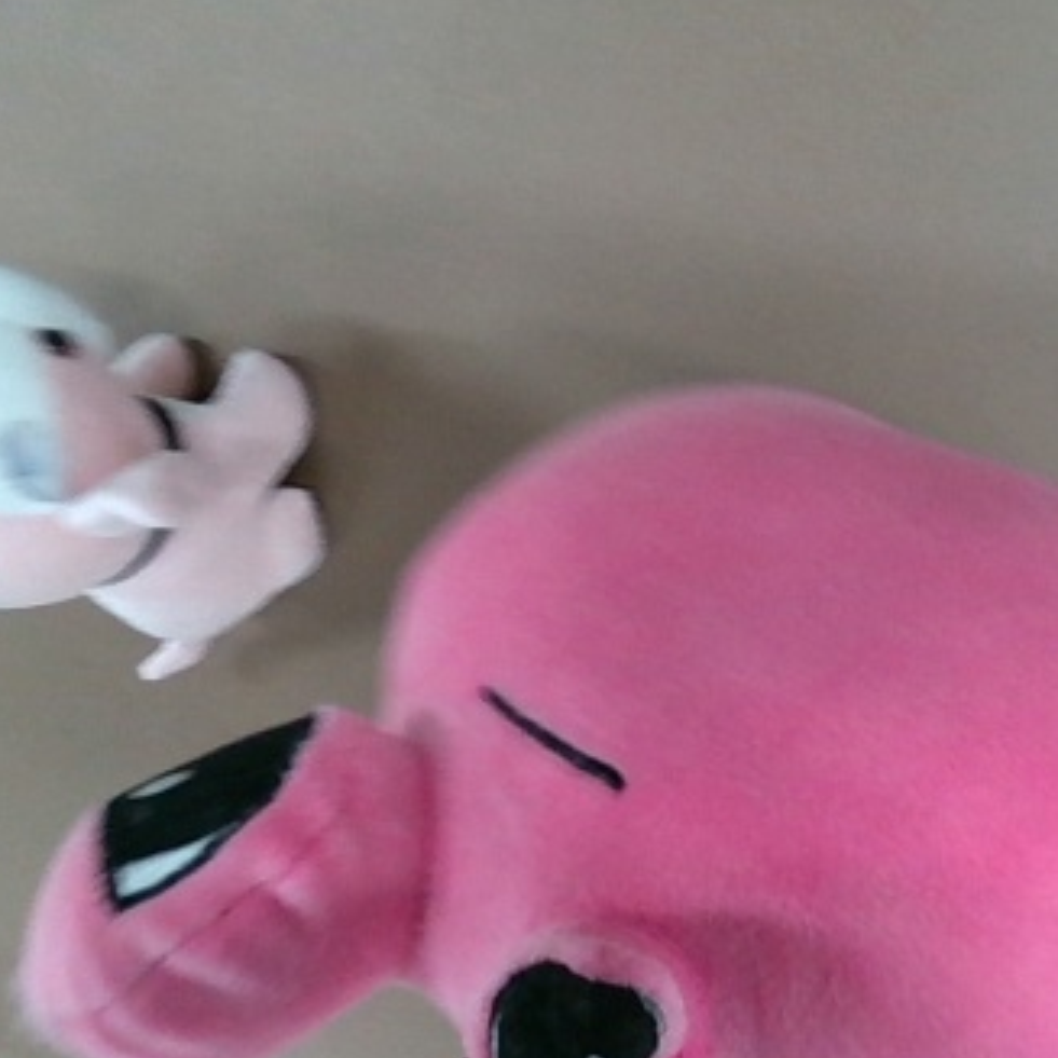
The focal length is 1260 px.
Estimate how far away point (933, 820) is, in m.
0.17
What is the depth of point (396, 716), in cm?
19.6
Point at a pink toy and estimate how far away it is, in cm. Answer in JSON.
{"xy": [1, 464], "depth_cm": 37.9}
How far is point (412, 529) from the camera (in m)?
0.52
